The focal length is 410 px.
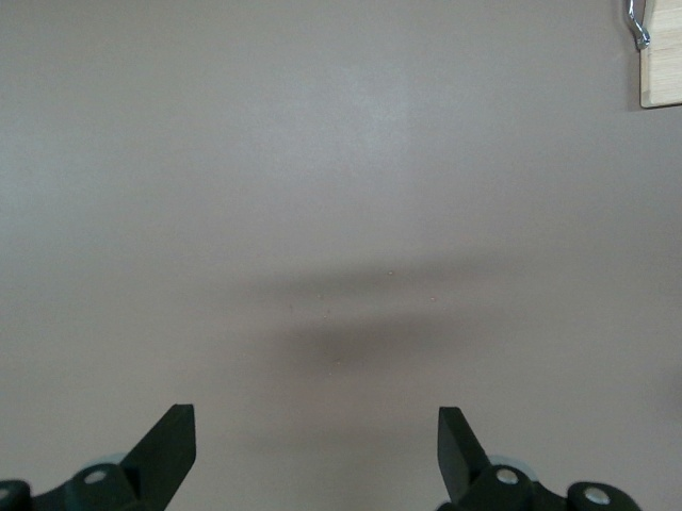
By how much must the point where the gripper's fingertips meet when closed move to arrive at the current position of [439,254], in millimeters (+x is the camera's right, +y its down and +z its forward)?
(122, -68, 322)

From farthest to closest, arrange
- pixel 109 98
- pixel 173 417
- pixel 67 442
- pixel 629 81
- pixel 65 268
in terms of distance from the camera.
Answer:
1. pixel 67 442
2. pixel 65 268
3. pixel 109 98
4. pixel 629 81
5. pixel 173 417

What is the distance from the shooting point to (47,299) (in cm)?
52.0

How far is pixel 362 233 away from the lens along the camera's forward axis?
1.595 feet

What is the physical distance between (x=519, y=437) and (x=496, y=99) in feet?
1.35

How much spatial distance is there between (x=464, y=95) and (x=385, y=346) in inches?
12.01

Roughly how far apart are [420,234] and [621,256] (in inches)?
9.25

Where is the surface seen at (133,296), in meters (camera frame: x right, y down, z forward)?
(-0.263, 0.045, 0.514)

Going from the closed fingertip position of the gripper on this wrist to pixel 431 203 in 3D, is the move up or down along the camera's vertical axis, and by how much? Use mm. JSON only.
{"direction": "up", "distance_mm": 127}

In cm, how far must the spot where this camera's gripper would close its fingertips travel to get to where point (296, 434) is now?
40.9

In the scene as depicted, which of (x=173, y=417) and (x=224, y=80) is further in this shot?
(x=224, y=80)

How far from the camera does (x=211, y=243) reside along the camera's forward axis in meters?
0.50

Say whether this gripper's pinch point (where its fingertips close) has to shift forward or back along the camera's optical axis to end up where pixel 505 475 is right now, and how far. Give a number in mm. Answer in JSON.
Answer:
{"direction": "back", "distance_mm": 61}

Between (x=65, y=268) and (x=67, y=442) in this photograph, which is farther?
(x=67, y=442)

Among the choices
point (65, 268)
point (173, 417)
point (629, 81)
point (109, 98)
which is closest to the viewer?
point (173, 417)

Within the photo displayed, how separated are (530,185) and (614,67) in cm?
14.9

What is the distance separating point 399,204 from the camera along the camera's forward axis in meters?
0.48

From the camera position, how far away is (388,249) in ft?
1.60

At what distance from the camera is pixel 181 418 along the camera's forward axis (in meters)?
0.14

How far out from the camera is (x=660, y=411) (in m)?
0.51

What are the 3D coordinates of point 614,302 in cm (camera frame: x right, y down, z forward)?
(32.0, 5.1, 48.5)

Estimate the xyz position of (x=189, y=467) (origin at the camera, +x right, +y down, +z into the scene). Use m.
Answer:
(-0.055, 0.074, 0.146)

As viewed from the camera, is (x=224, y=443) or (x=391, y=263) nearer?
(x=391, y=263)

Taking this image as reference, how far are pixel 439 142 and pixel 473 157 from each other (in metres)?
0.04

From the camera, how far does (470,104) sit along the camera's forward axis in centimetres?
45.6

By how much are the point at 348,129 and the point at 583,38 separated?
0.27 meters

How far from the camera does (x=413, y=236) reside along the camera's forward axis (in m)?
0.48
